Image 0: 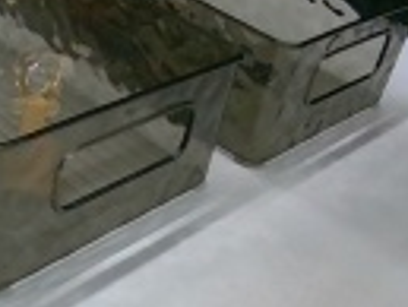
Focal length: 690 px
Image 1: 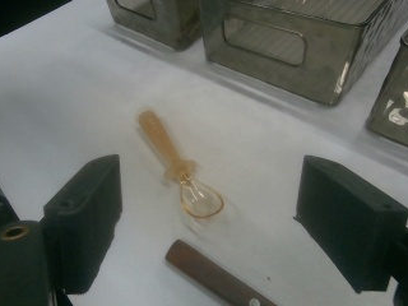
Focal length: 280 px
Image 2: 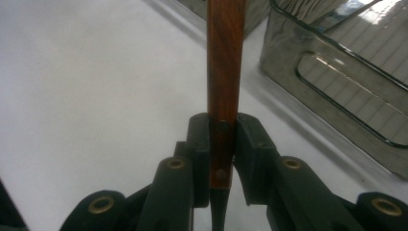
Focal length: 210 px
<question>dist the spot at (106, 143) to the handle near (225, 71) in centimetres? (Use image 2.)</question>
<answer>The distance of the spot at (106, 143) from the handle near (225, 71) is about 15.4 centimeters.</answer>
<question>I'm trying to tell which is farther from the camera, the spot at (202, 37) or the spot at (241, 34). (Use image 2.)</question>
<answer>Comparing the spot at (202, 37) with the spot at (241, 34), the object at greater depth is the spot at (202, 37).</answer>
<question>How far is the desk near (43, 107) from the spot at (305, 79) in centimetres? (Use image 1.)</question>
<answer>A string stretched from the desk near (43, 107) to the spot at (305, 79) would measure 27.7 centimeters.</answer>
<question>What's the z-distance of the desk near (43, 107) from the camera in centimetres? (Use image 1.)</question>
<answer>The desk near (43, 107) has a depth from the camera of 30.4 centimeters.</answer>
